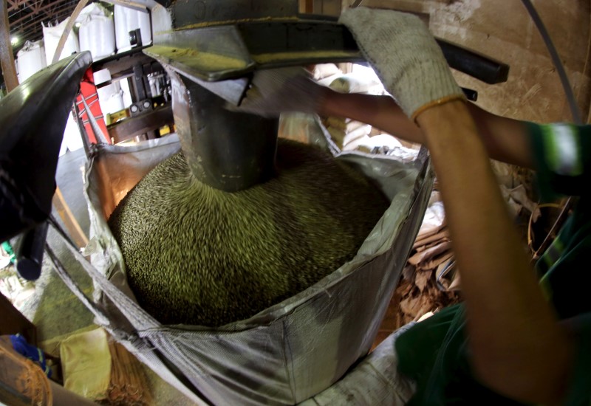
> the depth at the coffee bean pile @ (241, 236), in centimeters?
~133.8cm
